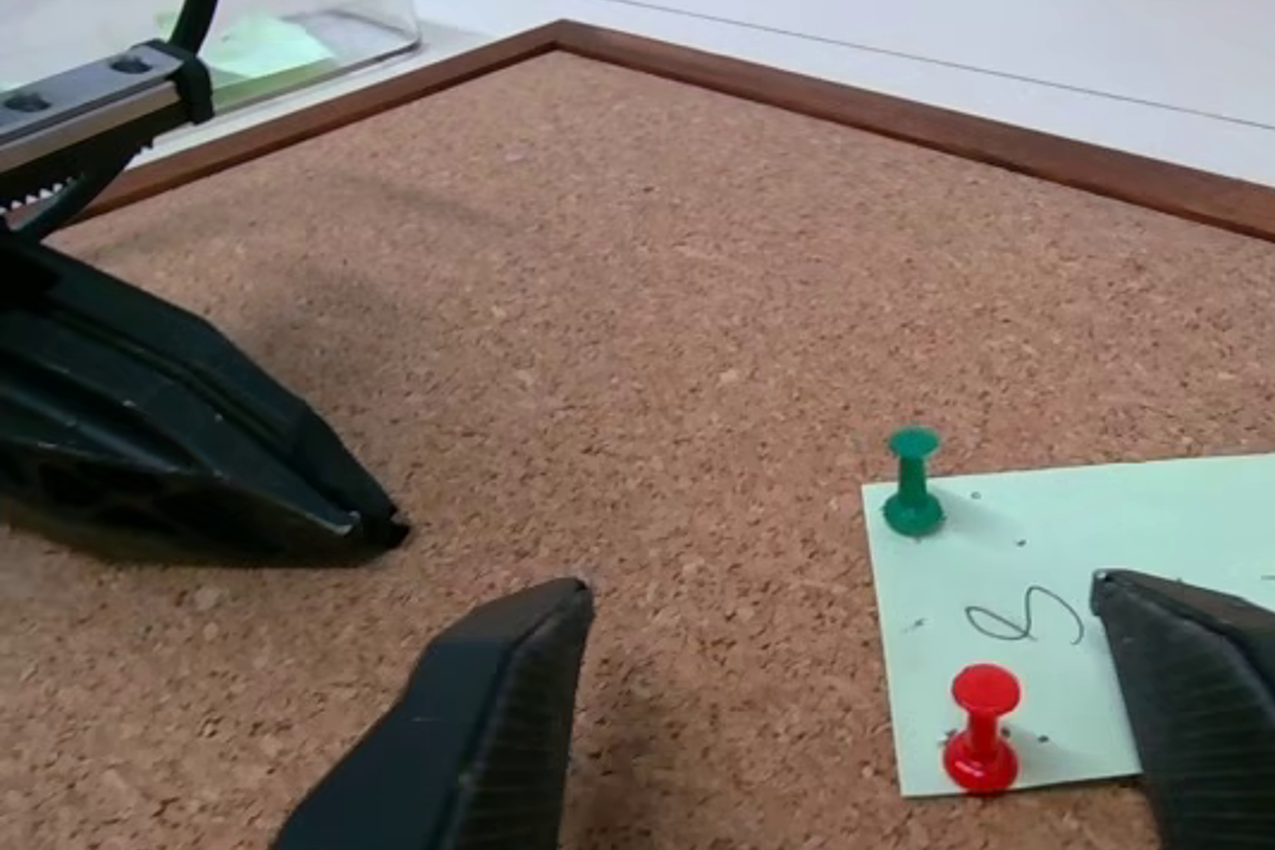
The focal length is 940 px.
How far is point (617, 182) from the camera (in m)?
0.218
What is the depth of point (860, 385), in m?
0.152
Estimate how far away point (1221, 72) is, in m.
0.261
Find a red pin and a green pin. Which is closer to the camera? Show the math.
Red pin: at (980, 727), depth ≈ 9.4 cm
Green pin: at (913, 481), depth ≈ 12.3 cm
Comparison: 9.4 < 12.3
Closer: red pin
